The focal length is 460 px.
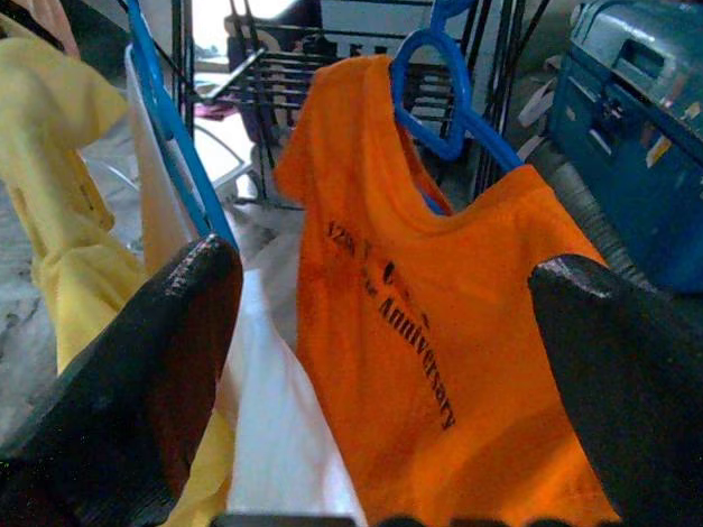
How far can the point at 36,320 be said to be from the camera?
1.07 meters

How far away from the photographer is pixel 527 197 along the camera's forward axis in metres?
0.23

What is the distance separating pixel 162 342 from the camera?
6.5cm

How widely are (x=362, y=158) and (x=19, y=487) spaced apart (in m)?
0.29

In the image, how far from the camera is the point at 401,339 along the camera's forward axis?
0.34 meters

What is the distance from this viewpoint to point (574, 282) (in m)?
0.09

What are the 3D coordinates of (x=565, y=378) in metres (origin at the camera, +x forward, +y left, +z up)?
(0.091, -0.043, -0.023)

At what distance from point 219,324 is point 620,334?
0.228 feet

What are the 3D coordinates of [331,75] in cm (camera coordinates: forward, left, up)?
(35.0, 1.5, 14.5)

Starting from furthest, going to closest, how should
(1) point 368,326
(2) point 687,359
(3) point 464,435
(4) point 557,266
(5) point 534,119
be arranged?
(5) point 534,119 → (1) point 368,326 → (3) point 464,435 → (4) point 557,266 → (2) point 687,359

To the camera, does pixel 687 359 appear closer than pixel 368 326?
Yes

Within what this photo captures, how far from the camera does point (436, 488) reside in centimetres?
31.5

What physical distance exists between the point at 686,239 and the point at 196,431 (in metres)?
0.66

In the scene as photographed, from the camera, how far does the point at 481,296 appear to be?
0.860 feet

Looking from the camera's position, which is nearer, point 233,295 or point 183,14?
point 233,295

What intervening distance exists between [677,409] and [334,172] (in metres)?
0.32

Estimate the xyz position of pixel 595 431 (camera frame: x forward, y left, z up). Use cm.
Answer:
(8.2, -4.4, -3.0)

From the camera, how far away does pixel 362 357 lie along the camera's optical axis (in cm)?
38.6

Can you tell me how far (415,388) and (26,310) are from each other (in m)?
1.13

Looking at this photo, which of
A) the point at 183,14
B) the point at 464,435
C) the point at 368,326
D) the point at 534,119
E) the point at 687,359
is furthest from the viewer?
the point at 534,119

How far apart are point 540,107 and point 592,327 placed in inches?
45.87

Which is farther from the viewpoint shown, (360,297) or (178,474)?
(360,297)

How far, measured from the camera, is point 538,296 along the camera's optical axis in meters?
0.10
